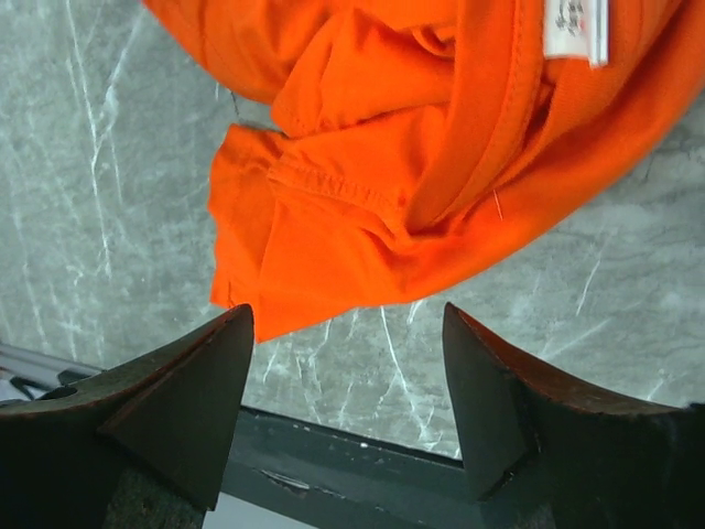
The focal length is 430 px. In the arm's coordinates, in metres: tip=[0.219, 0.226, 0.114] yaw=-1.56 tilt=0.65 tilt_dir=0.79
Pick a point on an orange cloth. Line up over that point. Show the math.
Orange cloth: at (390, 208)
Where the gripper would land: (429, 239)
Gap right in the image ≈ -0.021 m
Gap up in the image ≈ 0.013 m
Image right, in the arm's axes = (cos(yaw), sin(yaw)) = (cos(-1.56), sin(-1.56)) = (0.011, -1.000)
Image up, in the arm's axes = (-sin(yaw), cos(yaw)) = (1.000, 0.011)
Move = gap right * image right + gap up * image up = -0.021 * (0.011, -1.000) + 0.013 * (1.000, 0.011) = (0.013, 0.021) m
Goal = tip + move = (0.219, 0.226) + (0.013, 0.021) = (0.232, 0.247) m
Distance to move = sqrt(0.013^2 + 0.021^2) = 0.025 m
Lined up to begin with (within 0.02 m)? 0.025 >= 0.02, so no
